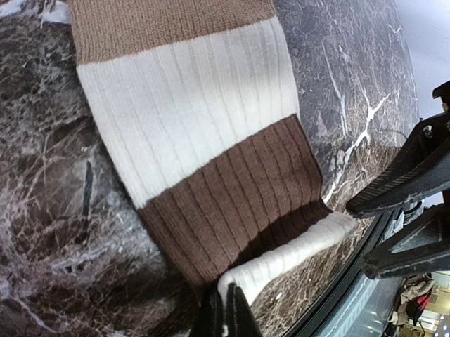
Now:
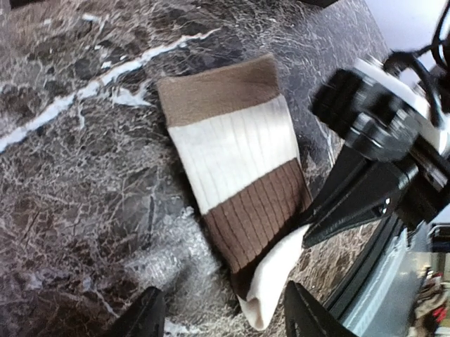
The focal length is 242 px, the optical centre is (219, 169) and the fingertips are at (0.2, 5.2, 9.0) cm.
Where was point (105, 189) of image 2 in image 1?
[18, 152]
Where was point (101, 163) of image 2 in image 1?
[15, 110]
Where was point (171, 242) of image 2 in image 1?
[119, 232]
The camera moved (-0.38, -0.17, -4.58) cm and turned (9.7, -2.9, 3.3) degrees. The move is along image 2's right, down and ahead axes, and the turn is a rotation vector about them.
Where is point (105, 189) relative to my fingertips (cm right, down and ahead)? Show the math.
Same point in image 1: (18, 152)
Lens distortion: too large to triangulate
Depth by eye ≈ 10.2 cm
Right of the camera ≈ -5.2 cm
Down from the camera ≈ 0.9 cm
Offset = (right, down, depth) - fingertips = (-5.2, 0.9, 10.2) - (0.2, 5.2, 9.0) = (-5.4, -4.3, 1.2) cm
Is that point where the fingertips would close? no
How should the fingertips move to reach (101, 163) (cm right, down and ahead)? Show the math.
Same point in image 1: (15, 110)
Lens distortion: too large to triangulate
Depth by eye ≈ 10.3 cm
Right of the camera ≈ -5.4 cm
Down from the camera ≈ -0.3 cm
Offset = (right, down, depth) - fingertips = (-5.4, -0.3, 10.3) - (0.2, 5.2, 9.0) = (-5.6, -5.5, 1.3) cm
Is that point where the fingertips would close? no
